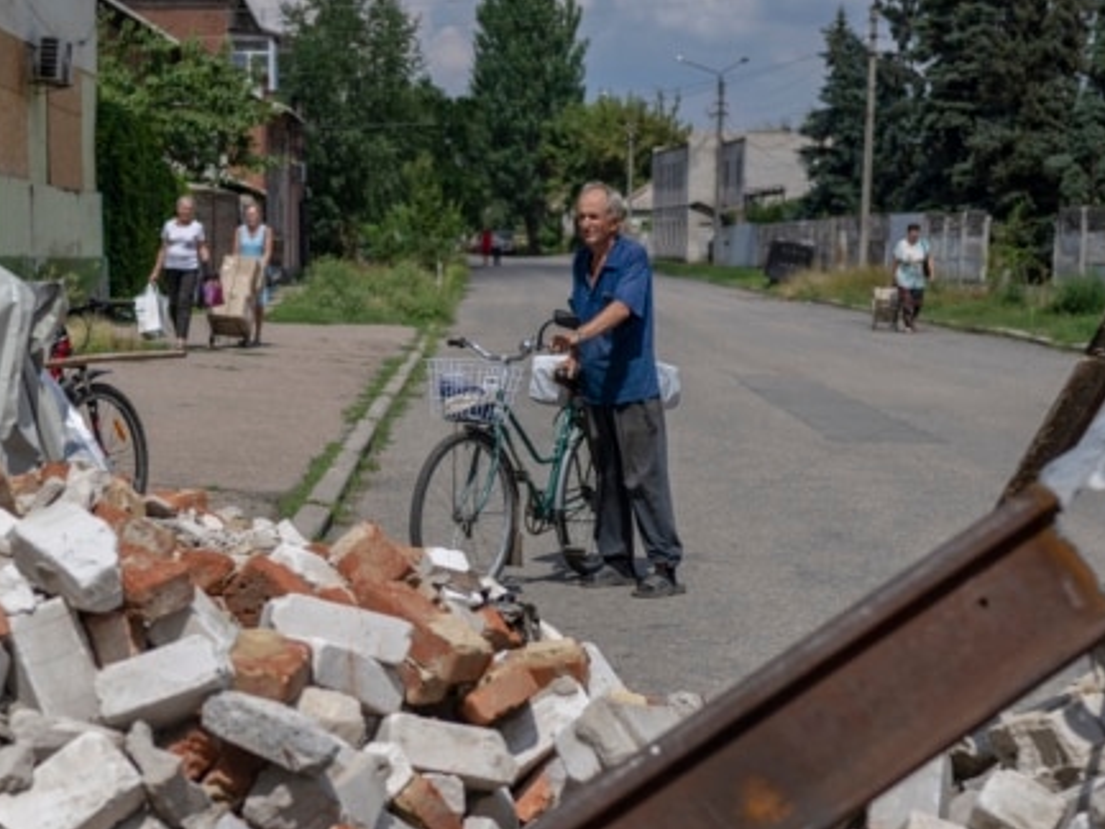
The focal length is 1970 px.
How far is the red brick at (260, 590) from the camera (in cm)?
605.1
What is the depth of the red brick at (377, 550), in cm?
669.5
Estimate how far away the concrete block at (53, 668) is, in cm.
513.7
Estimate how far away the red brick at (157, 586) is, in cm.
543.8
